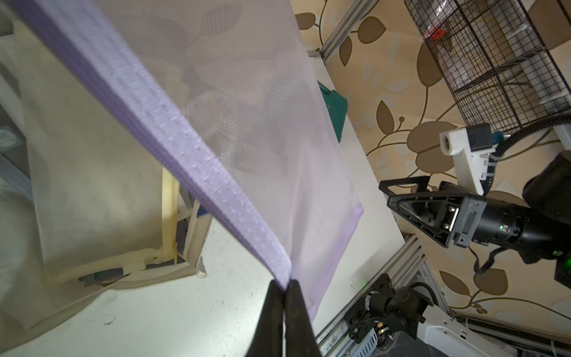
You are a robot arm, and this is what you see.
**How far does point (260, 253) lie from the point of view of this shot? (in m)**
0.08 m

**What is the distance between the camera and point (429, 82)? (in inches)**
22 in

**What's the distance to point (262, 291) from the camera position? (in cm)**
44 cm

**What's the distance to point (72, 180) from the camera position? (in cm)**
22 cm

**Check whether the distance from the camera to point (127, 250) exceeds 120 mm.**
Yes

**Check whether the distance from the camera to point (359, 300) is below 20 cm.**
No

